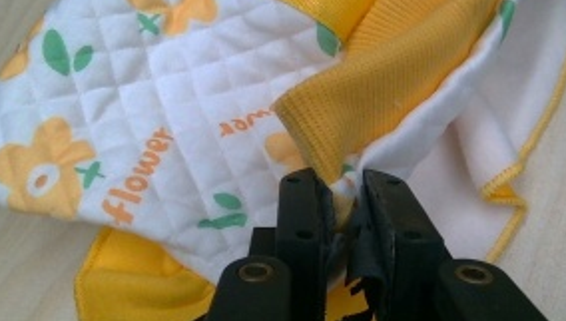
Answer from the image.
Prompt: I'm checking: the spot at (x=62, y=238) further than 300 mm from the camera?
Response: no

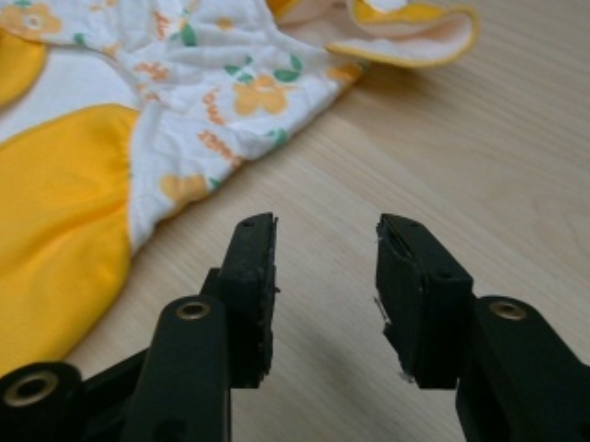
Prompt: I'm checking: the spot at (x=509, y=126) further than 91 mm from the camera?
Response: yes

